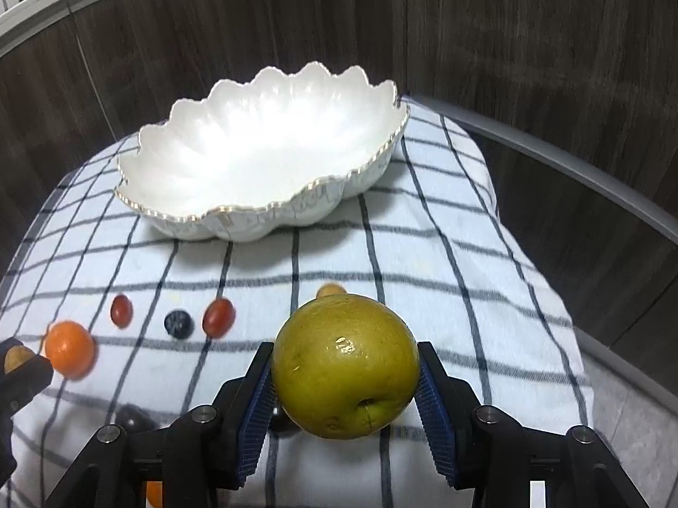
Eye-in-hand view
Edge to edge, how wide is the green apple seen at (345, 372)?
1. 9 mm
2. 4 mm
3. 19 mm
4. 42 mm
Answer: 4
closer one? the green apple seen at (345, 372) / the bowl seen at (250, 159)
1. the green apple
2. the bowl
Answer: 1
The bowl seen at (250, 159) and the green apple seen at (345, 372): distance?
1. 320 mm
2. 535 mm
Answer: 1
